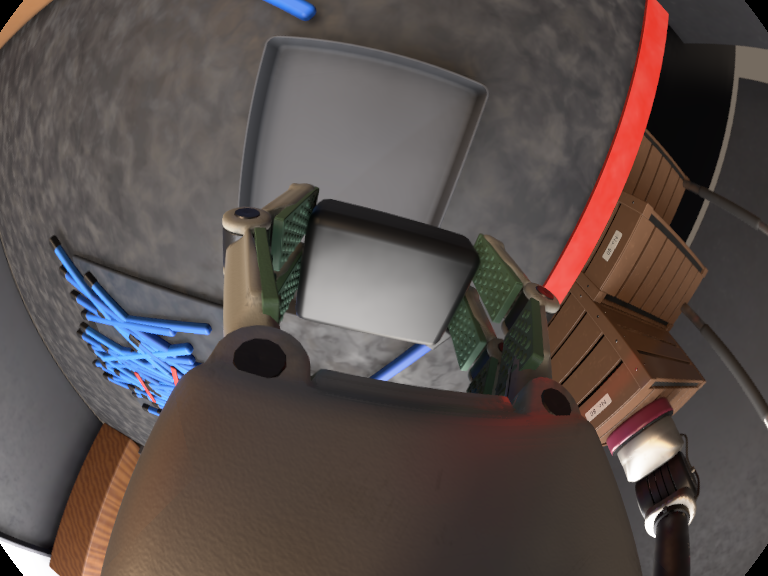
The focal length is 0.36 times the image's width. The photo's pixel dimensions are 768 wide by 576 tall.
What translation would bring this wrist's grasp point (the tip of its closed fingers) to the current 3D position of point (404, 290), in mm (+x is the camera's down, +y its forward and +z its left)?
(11, -3, -7)

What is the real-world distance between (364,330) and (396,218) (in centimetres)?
5.8

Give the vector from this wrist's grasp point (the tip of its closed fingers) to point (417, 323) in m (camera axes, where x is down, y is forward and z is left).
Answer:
(0.028, 0.009, -0.015)

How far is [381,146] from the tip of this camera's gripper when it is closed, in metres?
0.194

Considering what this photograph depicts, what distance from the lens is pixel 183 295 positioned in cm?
36.1

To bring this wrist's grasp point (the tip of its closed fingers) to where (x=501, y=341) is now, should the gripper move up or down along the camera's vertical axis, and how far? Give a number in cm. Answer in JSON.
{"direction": "down", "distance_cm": 3.3}

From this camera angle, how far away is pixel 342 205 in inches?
4.73

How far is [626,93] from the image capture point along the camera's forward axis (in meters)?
0.197

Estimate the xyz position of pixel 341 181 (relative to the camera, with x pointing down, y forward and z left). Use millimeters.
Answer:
(-116, 286, 46)

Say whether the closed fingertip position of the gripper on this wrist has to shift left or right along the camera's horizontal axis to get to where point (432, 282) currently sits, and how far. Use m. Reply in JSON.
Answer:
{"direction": "right", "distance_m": 0.020}

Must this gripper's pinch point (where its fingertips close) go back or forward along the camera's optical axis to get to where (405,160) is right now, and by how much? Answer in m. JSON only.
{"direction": "forward", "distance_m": 0.145}

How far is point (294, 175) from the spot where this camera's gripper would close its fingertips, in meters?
0.216

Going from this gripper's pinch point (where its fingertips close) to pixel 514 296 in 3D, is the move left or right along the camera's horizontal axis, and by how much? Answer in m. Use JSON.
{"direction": "right", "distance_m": 0.047}

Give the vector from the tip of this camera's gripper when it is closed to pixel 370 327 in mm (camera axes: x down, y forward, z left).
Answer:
(30, 10, 9)

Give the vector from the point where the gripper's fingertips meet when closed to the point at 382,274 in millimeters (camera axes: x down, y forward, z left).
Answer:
(4, -7, 3)

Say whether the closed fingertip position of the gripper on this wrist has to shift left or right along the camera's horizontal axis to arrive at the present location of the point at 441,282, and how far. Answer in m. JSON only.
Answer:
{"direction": "right", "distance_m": 0.024}

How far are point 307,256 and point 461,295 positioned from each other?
0.240ft

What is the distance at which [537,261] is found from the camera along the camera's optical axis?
34.1 centimetres

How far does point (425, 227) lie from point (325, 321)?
0.067m

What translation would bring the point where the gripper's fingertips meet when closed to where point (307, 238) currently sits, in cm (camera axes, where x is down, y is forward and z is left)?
(-1.1, -1.6, 3.4)
